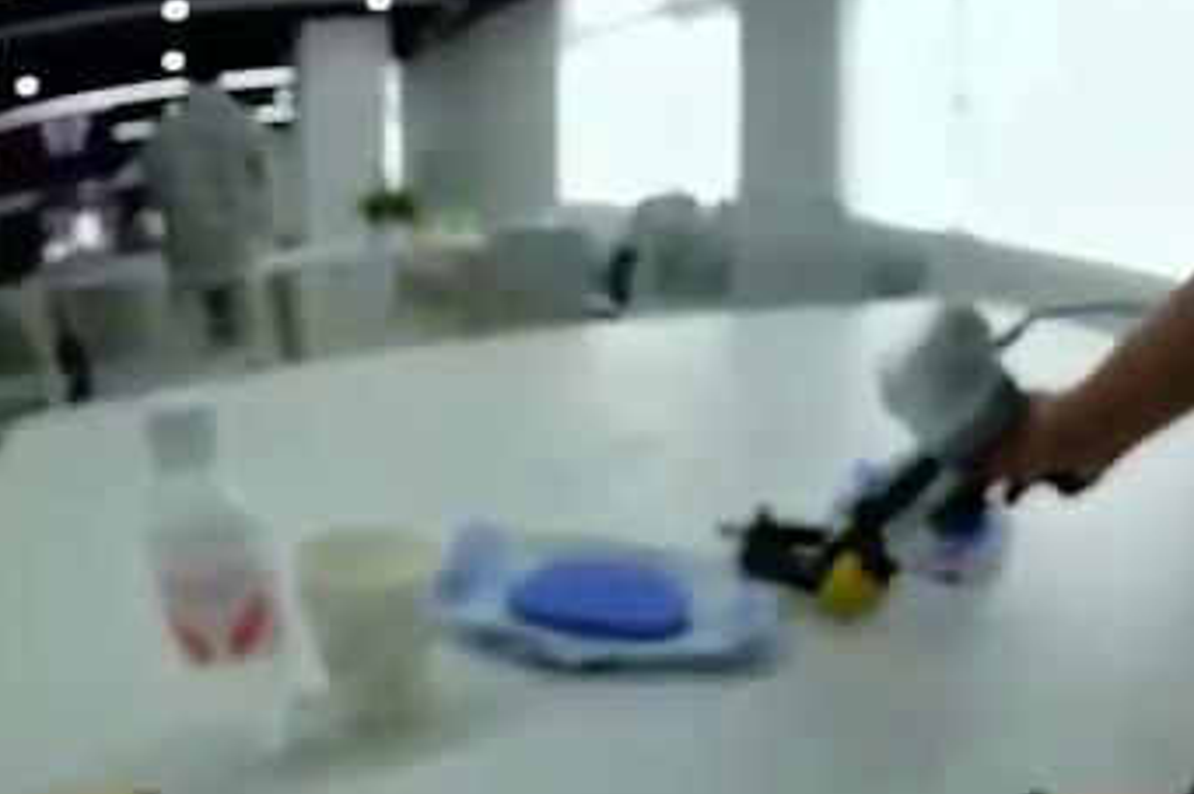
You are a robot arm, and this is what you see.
Suppose the image were accidentally flipped horizontally. Would the blue tissue pack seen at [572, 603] then show up to the left or right of the white paper cup?
=> left
If this photo were printed on thin paper and held up to a light, would the blue tissue pack look to the left or right of the white paper cup when seen from the back?
=> left
